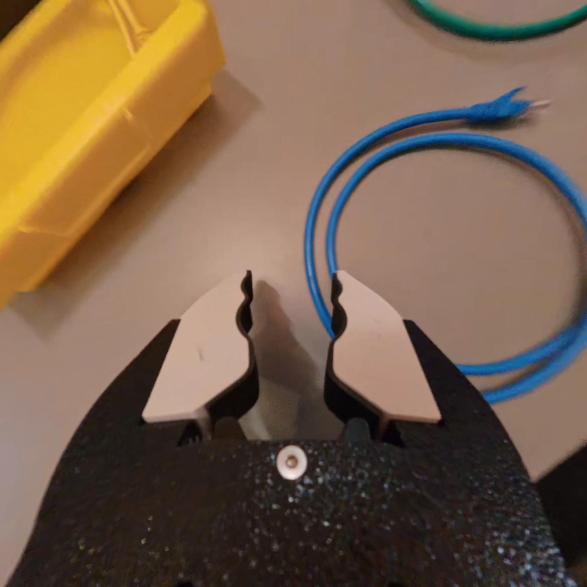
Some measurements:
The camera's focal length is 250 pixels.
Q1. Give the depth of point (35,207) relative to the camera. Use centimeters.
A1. Roughly 11.9 cm

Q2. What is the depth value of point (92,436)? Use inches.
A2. Roughly 2.2 in

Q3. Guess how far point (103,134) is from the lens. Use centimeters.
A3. Roughly 12.0 cm

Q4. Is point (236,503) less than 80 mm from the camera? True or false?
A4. True

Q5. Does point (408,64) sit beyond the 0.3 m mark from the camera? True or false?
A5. False

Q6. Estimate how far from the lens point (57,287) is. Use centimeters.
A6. Roughly 17.0 cm

